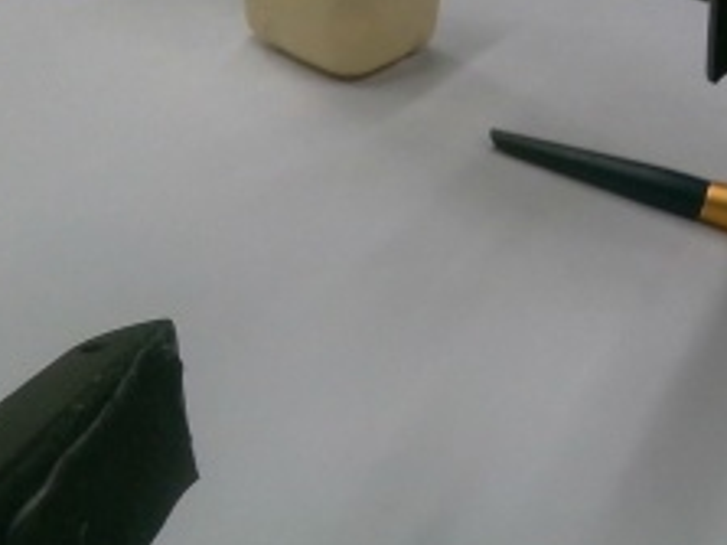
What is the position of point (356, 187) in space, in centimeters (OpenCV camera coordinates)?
(-0.2, -3.5, 29.5)

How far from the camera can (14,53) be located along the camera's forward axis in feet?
1.163

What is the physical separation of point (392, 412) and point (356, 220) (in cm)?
9.3

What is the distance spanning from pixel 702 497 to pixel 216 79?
279mm

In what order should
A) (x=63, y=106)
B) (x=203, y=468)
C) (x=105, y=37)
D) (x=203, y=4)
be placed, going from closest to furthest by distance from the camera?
1. (x=203, y=468)
2. (x=63, y=106)
3. (x=105, y=37)
4. (x=203, y=4)

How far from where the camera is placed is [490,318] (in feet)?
0.800

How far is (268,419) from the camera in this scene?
0.679ft

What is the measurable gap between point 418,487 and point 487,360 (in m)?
0.054

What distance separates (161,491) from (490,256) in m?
0.199

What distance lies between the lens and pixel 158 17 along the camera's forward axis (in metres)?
0.396

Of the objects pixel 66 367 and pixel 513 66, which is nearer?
pixel 66 367

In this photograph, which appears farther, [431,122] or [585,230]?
[431,122]

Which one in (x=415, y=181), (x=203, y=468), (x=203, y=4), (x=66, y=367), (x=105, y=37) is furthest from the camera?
(x=203, y=4)

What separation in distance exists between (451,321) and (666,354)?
0.076m

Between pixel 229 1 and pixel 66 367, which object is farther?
pixel 229 1

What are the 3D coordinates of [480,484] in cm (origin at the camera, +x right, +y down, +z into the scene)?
(3.3, 6.0, 19.4)

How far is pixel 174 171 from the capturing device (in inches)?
11.58

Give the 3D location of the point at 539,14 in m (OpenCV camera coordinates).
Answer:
(0.114, -0.165, 0.451)

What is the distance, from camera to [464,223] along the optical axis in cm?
28.3

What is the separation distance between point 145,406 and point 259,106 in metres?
0.269

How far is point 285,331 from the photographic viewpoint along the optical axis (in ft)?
0.766

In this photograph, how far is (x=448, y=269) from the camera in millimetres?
261

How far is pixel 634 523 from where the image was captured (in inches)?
7.36
